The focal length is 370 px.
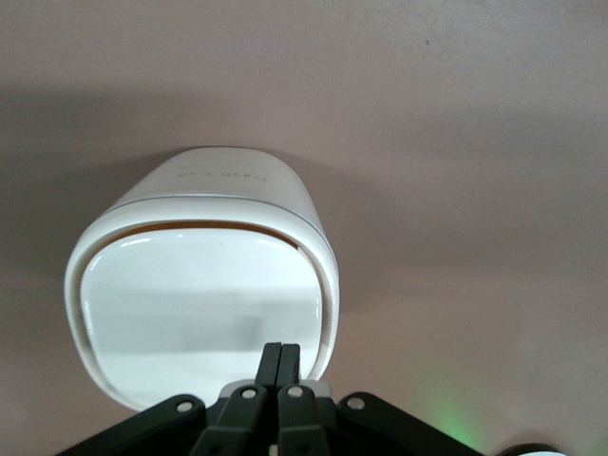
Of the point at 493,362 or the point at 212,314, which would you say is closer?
the point at 212,314

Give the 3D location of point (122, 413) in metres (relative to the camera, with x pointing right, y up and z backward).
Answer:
(-0.196, -0.195, -0.382)

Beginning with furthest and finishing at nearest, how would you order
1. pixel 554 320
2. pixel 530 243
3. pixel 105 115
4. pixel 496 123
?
1. pixel 554 320
2. pixel 530 243
3. pixel 496 123
4. pixel 105 115

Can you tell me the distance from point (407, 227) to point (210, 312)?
19.9cm

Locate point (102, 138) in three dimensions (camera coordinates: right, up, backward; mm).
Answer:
(-147, 64, -258)

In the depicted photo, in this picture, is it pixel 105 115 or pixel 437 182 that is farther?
pixel 437 182

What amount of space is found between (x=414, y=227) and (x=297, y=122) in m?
0.135

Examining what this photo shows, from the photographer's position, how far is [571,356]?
1.346 ft

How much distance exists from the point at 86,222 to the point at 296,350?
227mm

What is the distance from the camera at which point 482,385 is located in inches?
16.43

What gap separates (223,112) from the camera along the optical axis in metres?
0.259

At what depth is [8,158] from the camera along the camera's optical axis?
258mm

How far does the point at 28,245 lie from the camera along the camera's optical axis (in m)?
0.289

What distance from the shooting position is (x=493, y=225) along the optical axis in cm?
32.3

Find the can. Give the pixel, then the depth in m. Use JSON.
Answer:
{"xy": [204, 275], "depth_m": 0.160}

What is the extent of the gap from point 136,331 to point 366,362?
0.888 ft

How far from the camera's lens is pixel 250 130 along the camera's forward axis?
266mm

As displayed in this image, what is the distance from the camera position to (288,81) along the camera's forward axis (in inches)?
9.99
